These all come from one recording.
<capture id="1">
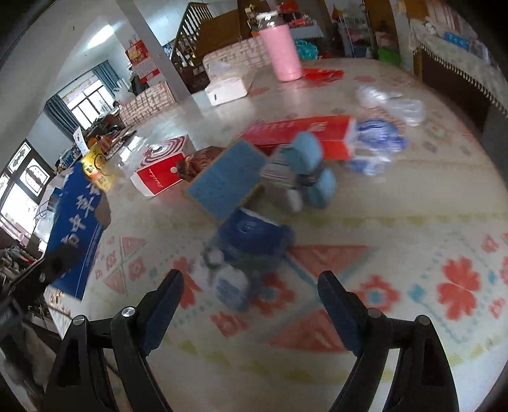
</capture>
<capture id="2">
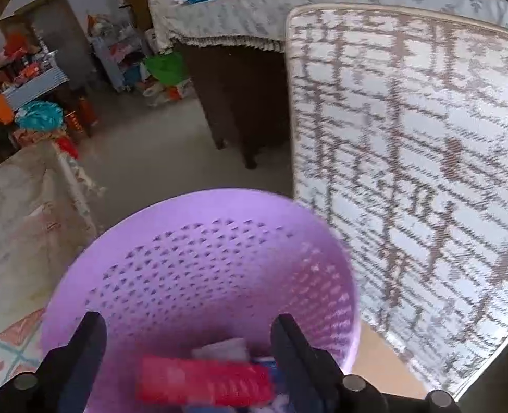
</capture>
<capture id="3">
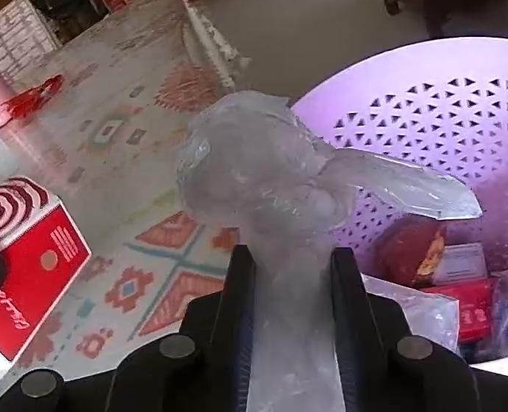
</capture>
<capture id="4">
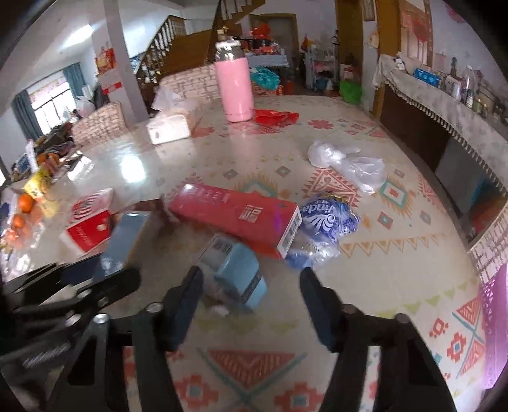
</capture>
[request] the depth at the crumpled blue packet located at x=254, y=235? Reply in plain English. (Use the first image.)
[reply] 13.9cm.
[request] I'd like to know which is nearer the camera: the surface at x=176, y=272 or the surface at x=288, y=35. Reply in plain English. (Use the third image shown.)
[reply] It looks like the surface at x=176, y=272 is nearer.
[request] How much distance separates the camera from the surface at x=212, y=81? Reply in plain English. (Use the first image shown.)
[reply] I'd estimate 37.3cm.
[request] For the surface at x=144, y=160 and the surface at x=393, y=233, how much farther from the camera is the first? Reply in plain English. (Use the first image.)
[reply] It's 12.4cm farther away.
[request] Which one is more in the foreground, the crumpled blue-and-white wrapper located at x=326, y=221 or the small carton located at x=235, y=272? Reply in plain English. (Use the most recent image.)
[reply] The small carton is nearer.
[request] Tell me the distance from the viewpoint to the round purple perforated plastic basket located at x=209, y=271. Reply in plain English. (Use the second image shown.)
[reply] Somewhere near 31.3cm.
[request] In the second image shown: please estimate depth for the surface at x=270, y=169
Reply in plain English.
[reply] It's roughly 165.8cm from the lens.
